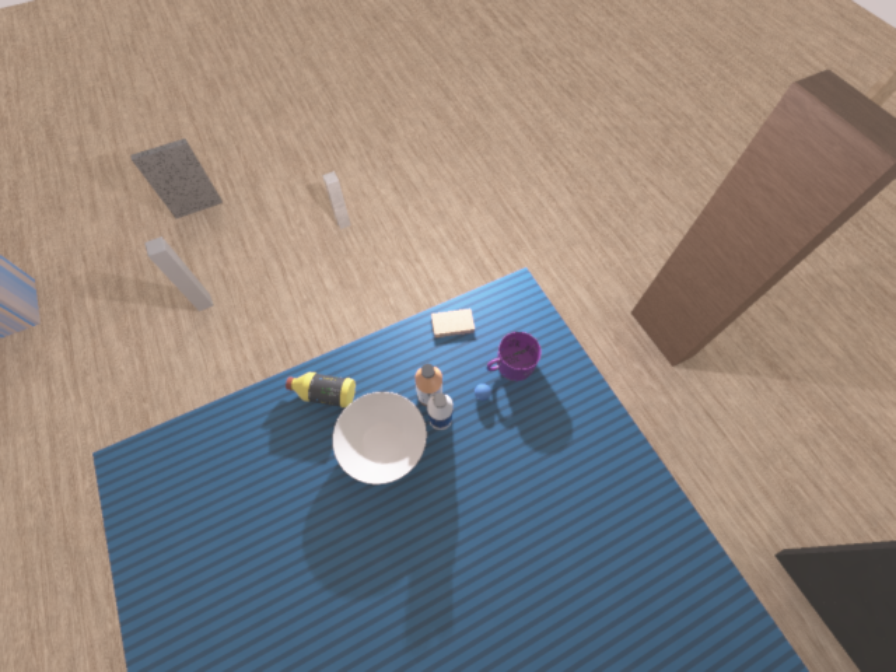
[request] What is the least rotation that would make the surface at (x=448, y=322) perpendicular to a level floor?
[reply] Roughly 90 degrees.
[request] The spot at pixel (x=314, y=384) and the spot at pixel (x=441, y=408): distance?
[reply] Roughly 30.6 cm.
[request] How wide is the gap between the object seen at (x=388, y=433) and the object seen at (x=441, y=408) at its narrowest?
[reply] Roughly 1.6 cm.
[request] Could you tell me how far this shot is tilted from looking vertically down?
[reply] Roughly 27 degrees.
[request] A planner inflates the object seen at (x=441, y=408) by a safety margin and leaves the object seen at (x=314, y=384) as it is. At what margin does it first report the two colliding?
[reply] Roughly 18.7 cm.
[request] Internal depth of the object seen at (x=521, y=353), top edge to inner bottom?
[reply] Roughly 7.5 cm.
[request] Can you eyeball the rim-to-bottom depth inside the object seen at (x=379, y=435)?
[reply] Roughly 6.3 cm.
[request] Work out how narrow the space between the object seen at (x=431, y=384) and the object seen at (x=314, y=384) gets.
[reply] Roughly 15.0 cm.
